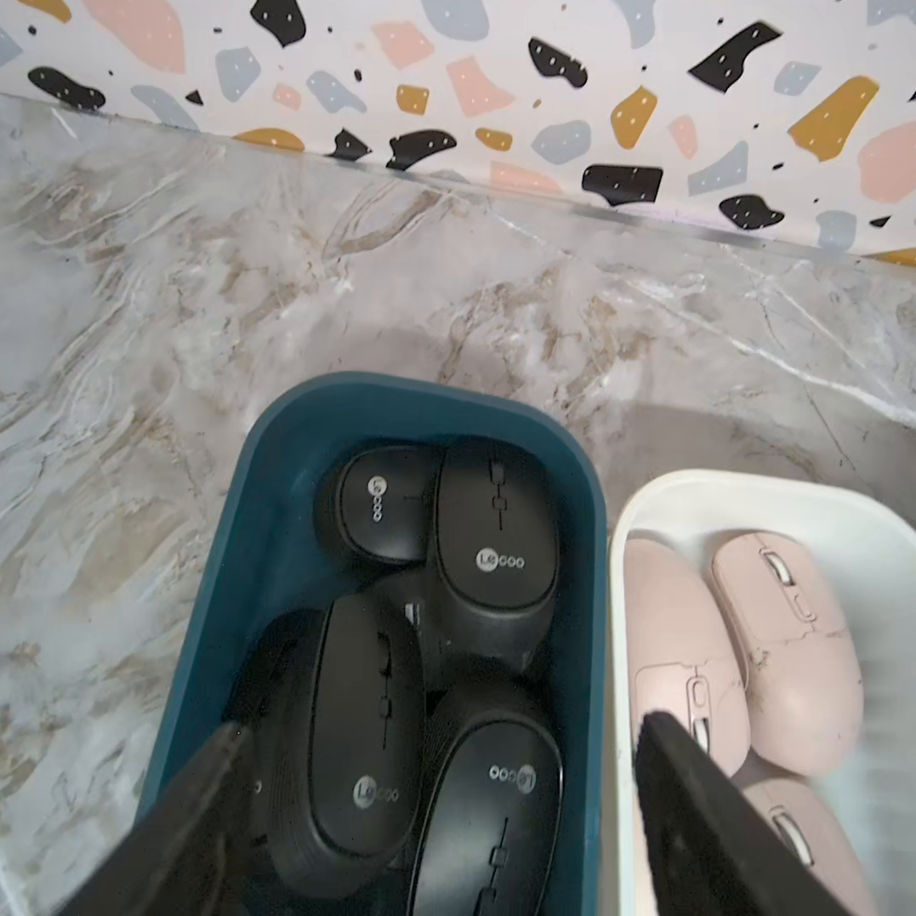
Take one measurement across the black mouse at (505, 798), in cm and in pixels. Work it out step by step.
True span ≈ 5.6 cm
Endpoints: (424, 789), (559, 804)
Apparent span = √((559 − 424)² + (804 − 789)²) = 136 px
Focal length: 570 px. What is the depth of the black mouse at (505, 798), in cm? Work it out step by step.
Distance = focal length × true span ÷ apparent span = 570 × 5.6 ÷ 136 = 23.5 cm
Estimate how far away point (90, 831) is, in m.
0.250
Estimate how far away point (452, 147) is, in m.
0.411
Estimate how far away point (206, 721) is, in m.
0.238
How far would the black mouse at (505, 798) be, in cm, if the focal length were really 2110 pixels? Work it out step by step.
Distance = focal length × true span ÷ apparent span = 2110 × 5.6 ÷ 136 = 86.9 cm
